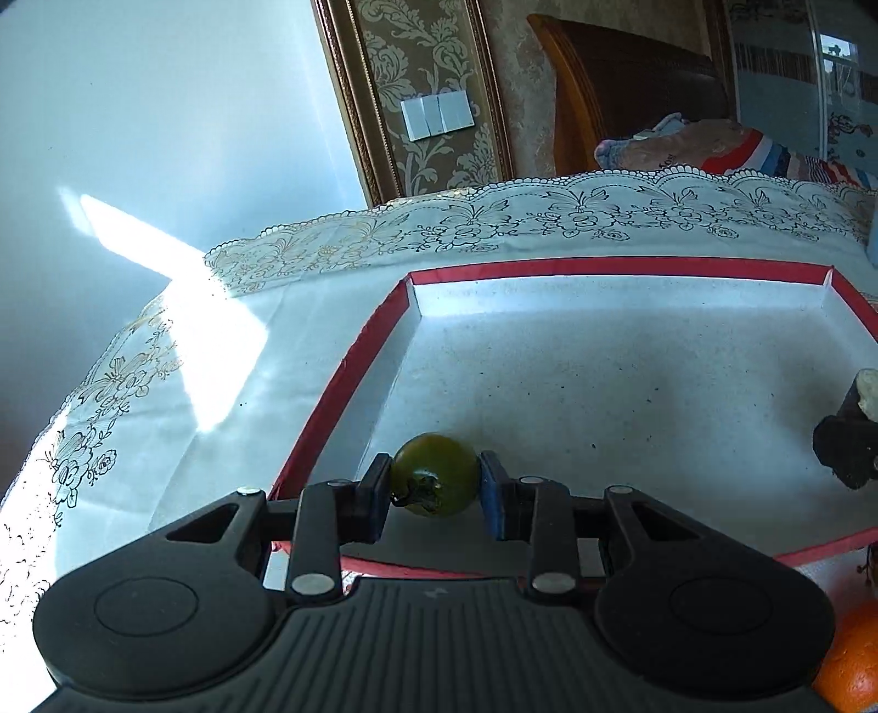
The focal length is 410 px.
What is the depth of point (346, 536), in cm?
10.2
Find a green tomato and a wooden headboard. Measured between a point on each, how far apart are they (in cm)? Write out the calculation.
Green tomato: at (434, 471), depth ~ 13.6 cm
Wooden headboard: at (620, 83), depth ~ 96.3 cm
Difference in the image plane ~ 109.1 cm
Depth difference = 96.3 - 13.6 = 82.7 cm
Total distance = sqrt(difference in the image plane**2 + depth difference**2) = sqrt(109.1**2 + 82.7**2) = 136.9 cm
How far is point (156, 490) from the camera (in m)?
0.200
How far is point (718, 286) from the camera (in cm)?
21.0
